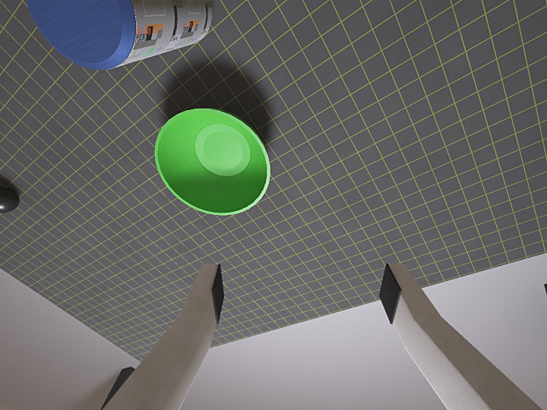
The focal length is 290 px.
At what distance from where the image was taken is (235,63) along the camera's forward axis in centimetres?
26.2

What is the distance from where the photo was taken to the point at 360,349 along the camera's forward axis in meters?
1.727

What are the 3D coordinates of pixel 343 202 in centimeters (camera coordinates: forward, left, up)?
(33.2, -8.0, 0.3)

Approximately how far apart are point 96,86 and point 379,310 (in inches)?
61.65

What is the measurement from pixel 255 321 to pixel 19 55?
1.478 feet

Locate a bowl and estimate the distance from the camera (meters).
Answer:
[213,161], 0.317 meters

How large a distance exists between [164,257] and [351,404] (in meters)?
2.329

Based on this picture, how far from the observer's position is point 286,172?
319 millimetres

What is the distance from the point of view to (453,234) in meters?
0.339

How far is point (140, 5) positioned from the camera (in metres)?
0.139

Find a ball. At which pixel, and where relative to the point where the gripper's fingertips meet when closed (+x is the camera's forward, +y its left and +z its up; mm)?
(8, 200), offset (247, 344, 36)

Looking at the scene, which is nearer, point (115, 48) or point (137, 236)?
point (115, 48)

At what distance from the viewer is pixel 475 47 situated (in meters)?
0.234

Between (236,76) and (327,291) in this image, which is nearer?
(236,76)

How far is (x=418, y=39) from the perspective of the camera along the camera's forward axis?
23.6 cm

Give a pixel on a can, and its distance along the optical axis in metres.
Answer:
(119, 28), 0.135 metres

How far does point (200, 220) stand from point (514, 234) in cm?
37.1

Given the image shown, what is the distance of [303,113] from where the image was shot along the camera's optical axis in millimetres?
280

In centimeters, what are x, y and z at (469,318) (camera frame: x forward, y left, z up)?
(146.0, -98.7, -57.3)

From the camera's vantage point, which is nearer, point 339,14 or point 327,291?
point 339,14
